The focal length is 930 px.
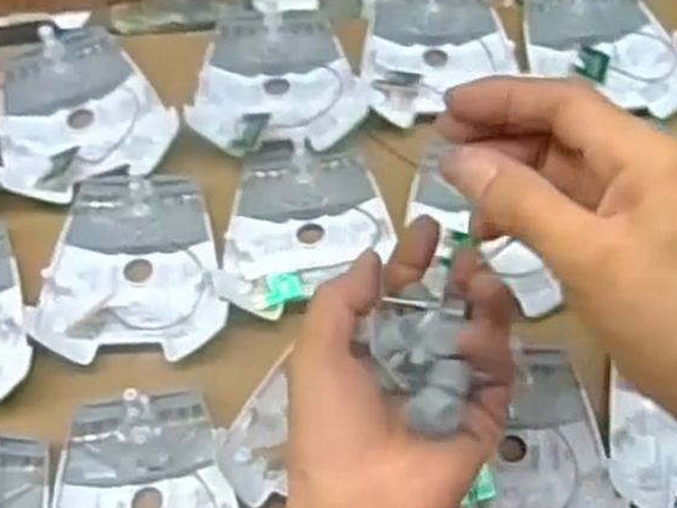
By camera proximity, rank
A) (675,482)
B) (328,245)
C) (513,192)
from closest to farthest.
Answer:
(513,192) < (675,482) < (328,245)

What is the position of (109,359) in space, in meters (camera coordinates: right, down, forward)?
(-0.121, 0.056, 0.497)

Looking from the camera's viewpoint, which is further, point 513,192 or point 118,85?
point 118,85

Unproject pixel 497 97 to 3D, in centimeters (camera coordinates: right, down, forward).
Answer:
(6.1, -5.9, 35.6)

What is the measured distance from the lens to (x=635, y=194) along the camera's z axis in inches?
12.57

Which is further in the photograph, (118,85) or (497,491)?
(118,85)

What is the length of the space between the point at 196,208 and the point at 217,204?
0.012m

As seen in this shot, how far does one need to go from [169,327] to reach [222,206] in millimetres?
77

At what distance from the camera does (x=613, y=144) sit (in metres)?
0.325

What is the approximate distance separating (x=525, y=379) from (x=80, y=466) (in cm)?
23.3

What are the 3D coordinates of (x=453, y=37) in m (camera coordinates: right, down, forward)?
(0.072, -0.134, 0.584)

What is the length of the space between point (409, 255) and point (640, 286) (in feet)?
0.467

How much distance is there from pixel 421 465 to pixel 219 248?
0.648ft

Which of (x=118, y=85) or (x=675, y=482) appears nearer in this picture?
(x=675, y=482)

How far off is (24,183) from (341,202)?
0.177m

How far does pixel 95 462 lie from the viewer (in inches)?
18.59

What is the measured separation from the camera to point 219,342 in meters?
0.495

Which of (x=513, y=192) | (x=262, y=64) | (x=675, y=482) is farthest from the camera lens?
(x=262, y=64)

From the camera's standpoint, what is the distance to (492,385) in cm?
38.4

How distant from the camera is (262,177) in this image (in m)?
0.540

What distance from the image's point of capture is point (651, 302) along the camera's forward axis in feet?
0.998

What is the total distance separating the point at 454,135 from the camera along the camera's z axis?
380 mm

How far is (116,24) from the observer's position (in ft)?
1.975
